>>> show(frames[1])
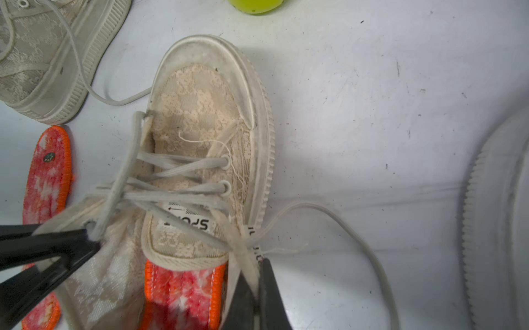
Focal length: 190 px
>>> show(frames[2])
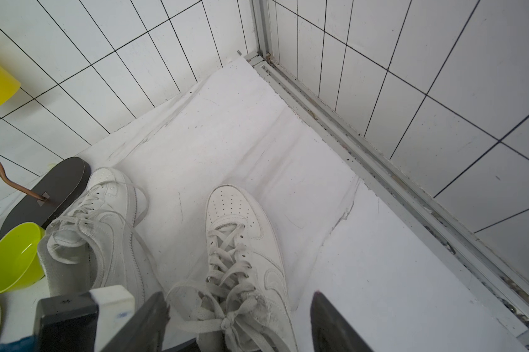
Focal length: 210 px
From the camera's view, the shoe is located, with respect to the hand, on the left.
